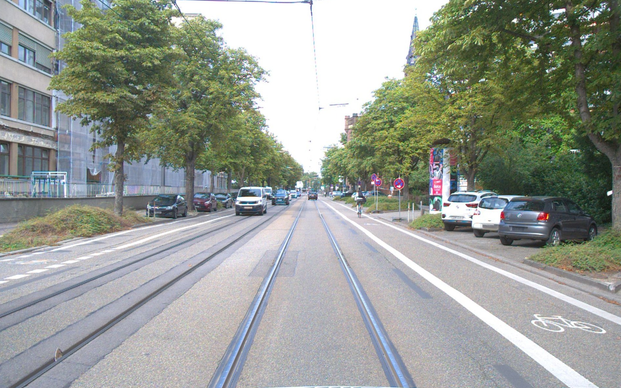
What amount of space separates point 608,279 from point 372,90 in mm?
38804

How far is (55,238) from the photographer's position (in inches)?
672

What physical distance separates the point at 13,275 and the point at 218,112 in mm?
26192

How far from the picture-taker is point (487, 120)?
2905cm

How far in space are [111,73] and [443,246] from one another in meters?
14.8

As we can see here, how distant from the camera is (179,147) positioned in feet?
125

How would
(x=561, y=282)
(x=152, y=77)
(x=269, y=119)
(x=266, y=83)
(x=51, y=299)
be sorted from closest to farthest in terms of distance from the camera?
(x=51, y=299) < (x=561, y=282) < (x=152, y=77) < (x=266, y=83) < (x=269, y=119)

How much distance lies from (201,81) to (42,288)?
27.5 metres

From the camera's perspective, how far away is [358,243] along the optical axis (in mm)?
16045

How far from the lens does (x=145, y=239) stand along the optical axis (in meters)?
17.1

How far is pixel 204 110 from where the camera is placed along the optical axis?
117 feet

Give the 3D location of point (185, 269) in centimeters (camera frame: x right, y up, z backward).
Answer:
(-242, -140, -1022)

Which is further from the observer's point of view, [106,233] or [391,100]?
[391,100]

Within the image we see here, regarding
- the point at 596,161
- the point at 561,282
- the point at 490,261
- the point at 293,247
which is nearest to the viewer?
the point at 561,282

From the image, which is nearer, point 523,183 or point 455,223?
point 455,223

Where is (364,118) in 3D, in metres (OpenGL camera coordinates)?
(4.51, 6.00, -43.79)

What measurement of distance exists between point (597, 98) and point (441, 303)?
1306cm

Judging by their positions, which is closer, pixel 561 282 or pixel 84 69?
pixel 561 282

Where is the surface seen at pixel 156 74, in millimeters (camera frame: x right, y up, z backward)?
(-7369, 5466, -25302)

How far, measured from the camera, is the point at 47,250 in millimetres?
14824

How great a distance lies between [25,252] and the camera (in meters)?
14.4

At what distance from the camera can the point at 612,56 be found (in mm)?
13078

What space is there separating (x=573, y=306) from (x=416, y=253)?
6255mm
